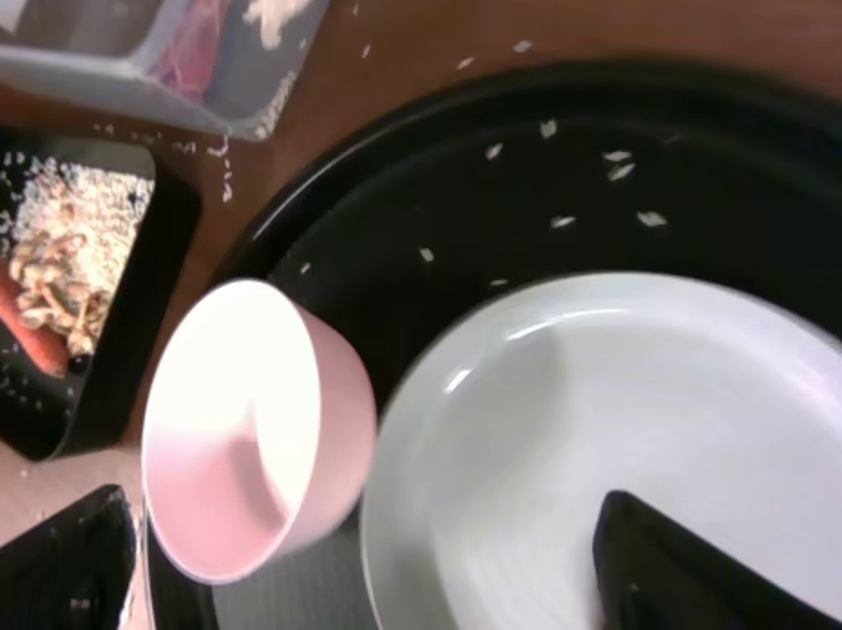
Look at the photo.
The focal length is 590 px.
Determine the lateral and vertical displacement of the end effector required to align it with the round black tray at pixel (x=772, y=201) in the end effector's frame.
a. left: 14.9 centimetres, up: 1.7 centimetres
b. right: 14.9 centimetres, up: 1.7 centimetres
b
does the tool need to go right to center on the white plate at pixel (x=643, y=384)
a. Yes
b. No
a
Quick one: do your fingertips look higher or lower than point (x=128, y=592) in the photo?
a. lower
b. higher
b
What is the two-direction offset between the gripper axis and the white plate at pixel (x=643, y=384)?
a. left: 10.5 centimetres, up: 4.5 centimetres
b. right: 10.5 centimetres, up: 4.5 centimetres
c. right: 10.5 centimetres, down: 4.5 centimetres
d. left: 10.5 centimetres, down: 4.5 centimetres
c
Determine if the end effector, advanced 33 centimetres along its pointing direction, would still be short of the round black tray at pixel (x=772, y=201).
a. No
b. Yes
a
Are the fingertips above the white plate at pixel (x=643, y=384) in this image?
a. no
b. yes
a
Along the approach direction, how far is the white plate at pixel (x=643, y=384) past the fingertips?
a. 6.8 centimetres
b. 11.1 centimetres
b
